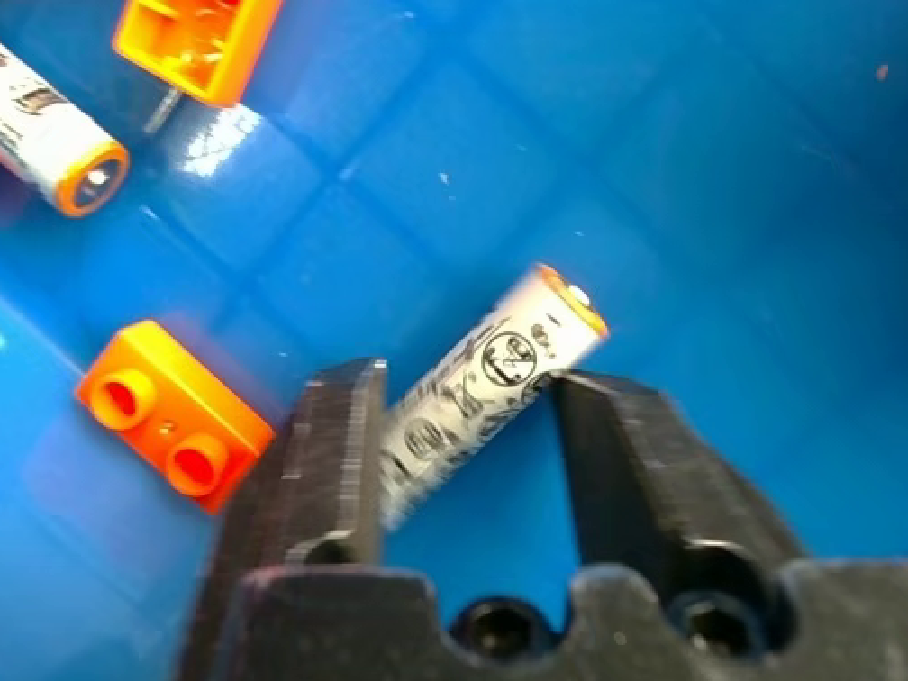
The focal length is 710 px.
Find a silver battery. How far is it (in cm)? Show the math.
Location: (483, 386)
Opposite edges: (440, 361), (500, 428)
Apparent span = √((500 - 440)² + (428 - 361)²) = 90 px
Actual span ≈ 1.5 cm
Distance from the camera = focal length × actual span / apparent span = 710 × 1.5 / 90 = 11.8 cm
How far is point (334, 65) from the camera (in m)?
0.11
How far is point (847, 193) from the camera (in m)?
0.11
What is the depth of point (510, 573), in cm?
13.3
